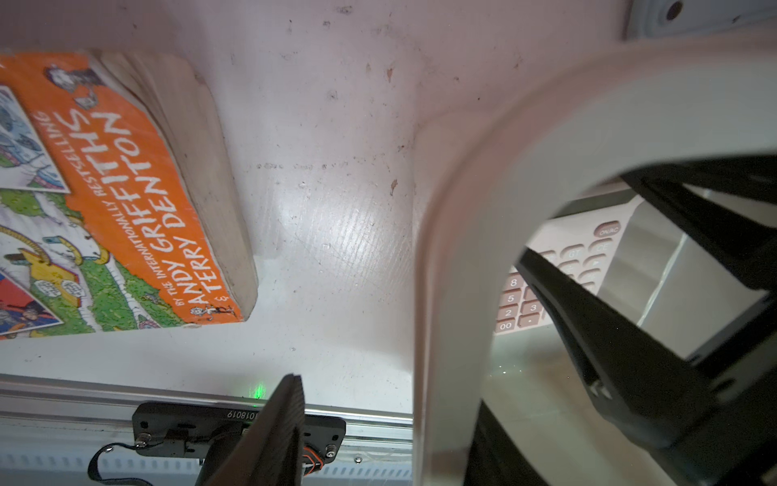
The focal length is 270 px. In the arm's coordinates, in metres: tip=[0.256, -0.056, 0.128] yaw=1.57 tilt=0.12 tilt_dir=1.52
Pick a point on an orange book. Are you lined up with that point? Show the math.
Orange book: pixel (105, 189)
Going straight down, the gripper lands at: (370, 234)
Offset right in the picture ≈ -0.111 m
Offset up in the picture ≈ 0.054 m
Picture right, in the arm's axes = (cos(yaw), sin(yaw)) = (cos(1.57), sin(1.57)) = (0.001, 1.000)
Picture up, in the arm's axes = (-sin(yaw), cos(yaw)) = (-1.000, 0.001)
Move = offset right * picture right + offset up * picture up = -0.111 * (0.001, 1.000) + 0.054 * (-1.000, 0.001) = (-0.054, -0.111) m
New position = tip + move = (0.256, -0.056) + (-0.054, -0.111) = (0.202, -0.167) m
Distance to move = sqrt((-0.054)^2 + (-0.111)^2) = 0.123 m
Lined up (within 0.02 m)? 0.123 >= 0.02, so no
